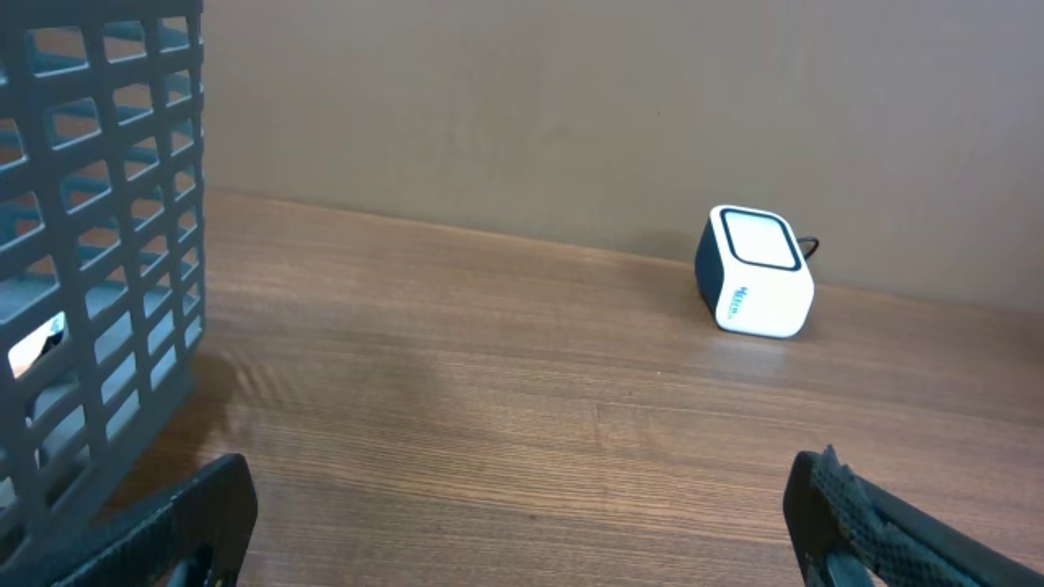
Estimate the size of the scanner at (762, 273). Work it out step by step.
True span ≈ 11.4 cm
Opposite edges: (696, 263), (813, 281)
Apparent span = √((813 − 696)² + (281 − 263)²) = 118 px
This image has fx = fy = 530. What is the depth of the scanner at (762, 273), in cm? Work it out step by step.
Depth = focal length × true span ÷ apparent span = 530 × 11.4 ÷ 118 = 51.2 cm
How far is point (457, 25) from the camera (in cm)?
53.7
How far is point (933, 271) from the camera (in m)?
0.65
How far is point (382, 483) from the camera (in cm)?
30.0
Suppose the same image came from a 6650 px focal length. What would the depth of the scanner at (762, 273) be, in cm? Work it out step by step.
Depth = focal length × true span ÷ apparent span = 6650 × 11.4 ÷ 118 = 642.5 cm
